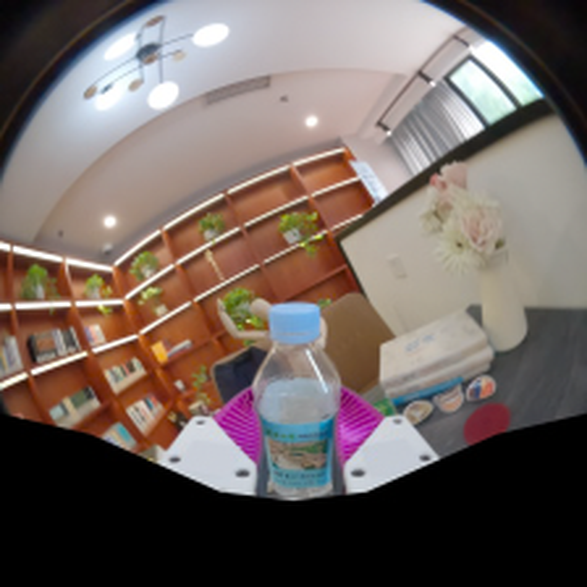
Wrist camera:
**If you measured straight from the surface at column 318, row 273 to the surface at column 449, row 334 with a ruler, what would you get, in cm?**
Approx. 214 centimeters.

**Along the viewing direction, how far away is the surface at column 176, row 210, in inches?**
Approx. 89 inches.

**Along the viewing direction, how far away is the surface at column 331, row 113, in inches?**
Approx. 72 inches.

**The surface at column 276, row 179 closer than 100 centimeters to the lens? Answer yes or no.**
No.

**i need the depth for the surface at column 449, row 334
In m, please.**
Approx. 0.39 meters.

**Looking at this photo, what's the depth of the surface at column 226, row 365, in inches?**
Approx. 40 inches.

